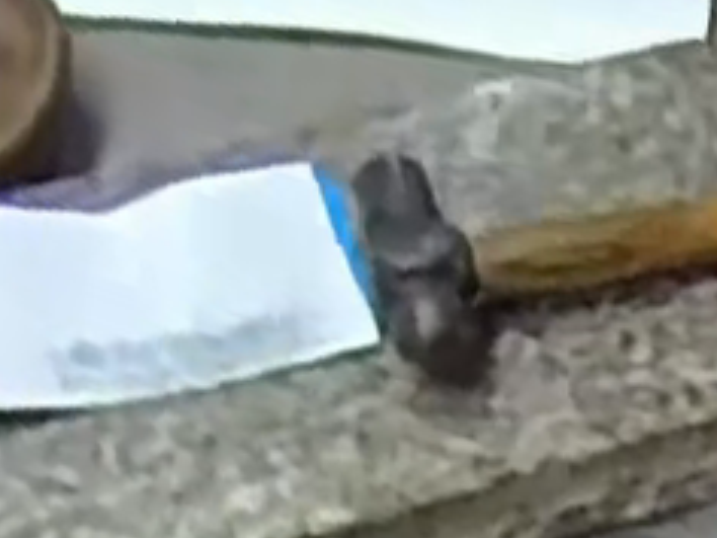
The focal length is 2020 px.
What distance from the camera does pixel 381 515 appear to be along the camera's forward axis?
1.405ft

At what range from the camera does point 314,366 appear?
462 millimetres

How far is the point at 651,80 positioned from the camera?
53.3cm

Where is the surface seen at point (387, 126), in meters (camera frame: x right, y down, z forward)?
(0.007, -0.037, 0.520)

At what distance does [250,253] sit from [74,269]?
0.041 metres

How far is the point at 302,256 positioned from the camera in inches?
19.32

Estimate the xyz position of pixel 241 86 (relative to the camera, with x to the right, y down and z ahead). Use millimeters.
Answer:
(-33, -52, 587)

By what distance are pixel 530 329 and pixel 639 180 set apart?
62mm

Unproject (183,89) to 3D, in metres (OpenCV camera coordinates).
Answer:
(-0.049, -0.051, 0.586)

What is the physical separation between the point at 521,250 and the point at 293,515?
8.2 cm

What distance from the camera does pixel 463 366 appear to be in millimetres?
445

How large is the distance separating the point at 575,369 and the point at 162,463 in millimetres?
93

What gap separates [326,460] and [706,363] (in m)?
0.088

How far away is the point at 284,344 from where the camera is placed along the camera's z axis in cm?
47.0

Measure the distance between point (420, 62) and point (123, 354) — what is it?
0.168 meters

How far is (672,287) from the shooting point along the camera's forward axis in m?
0.464

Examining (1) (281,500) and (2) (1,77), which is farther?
(2) (1,77)

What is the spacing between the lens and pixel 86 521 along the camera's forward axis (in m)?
0.431

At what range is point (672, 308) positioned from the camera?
462 millimetres
